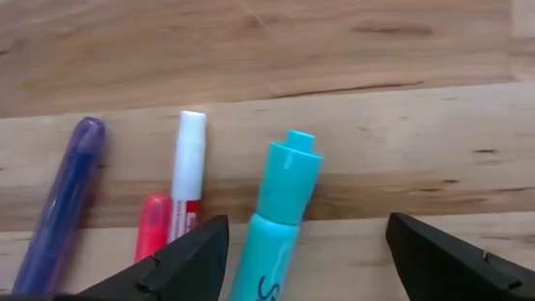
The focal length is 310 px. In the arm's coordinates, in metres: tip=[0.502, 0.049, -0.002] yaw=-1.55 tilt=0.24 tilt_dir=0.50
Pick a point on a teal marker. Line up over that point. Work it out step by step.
Teal marker: at (276, 259)
Where the gripper would land: (313, 220)
Offset right in the picture ~ -0.012 m
Offset up in the picture ~ -0.009 m
Picture right, in the arm's axes = (cos(yaw), sin(yaw)) = (cos(-1.55), sin(-1.55)) = (0.021, -1.000)
Picture up, in the arm's axes = (-sin(yaw), cos(yaw)) = (1.000, 0.021)
Move = offset right * picture right + offset up * picture up = -0.012 * (0.021, -1.000) + (-0.009) * (1.000, 0.021) = (-0.009, 0.012) m
New position = tip + move = (0.502, 0.049) + (-0.009, 0.012) = (0.493, 0.061) m
Length of the move = sqrt((-0.009)**2 + 0.012**2) = 0.015 m
Lined up already (within 0.02 m)? 0.015 < 0.02, so yes
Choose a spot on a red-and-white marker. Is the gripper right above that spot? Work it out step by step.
Red-and-white marker: at (184, 182)
Where the gripper would land: (313, 220)
Offset right in the picture ~ -0.045 m
Offset up in the picture ~ 0.015 m
Picture right, in the arm's axes = (cos(yaw), sin(yaw)) = (cos(-1.55), sin(-1.55)) = (0.021, -1.000)
Picture up, in the arm's axes = (-sin(yaw), cos(yaw)) = (1.000, 0.021)
Move = offset right * picture right + offset up * picture up = -0.045 * (0.021, -1.000) + 0.015 * (1.000, 0.021) = (0.014, 0.045) m
New position = tip + move = (0.502, 0.049) + (0.014, 0.045) = (0.516, 0.094) m
Length of the move = sqrt(0.014**2 + 0.045**2) = 0.047 m
Lined up (within 0.02 m)? 0.047 >= 0.02, so no
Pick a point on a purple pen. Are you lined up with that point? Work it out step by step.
Purple pen: at (62, 205)
Where the gripper would land: (313, 220)
Offset right in the picture ~ -0.090 m
Offset up in the picture ~ 0.006 m
Picture right, in the arm's axes = (cos(yaw), sin(yaw)) = (cos(-1.55), sin(-1.55)) = (0.021, -1.000)
Picture up, in the arm's axes = (-sin(yaw), cos(yaw)) = (1.000, 0.021)
Move = offset right * picture right + offset up * picture up = -0.090 * (0.021, -1.000) + 0.006 * (1.000, 0.021) = (0.004, 0.090) m
New position = tip + move = (0.502, 0.049) + (0.004, 0.090) = (0.506, 0.139) m
Length of the move = sqrt(0.004**2 + 0.090**2) = 0.090 m
Lined up (within 0.02 m)? 0.090 >= 0.02, so no
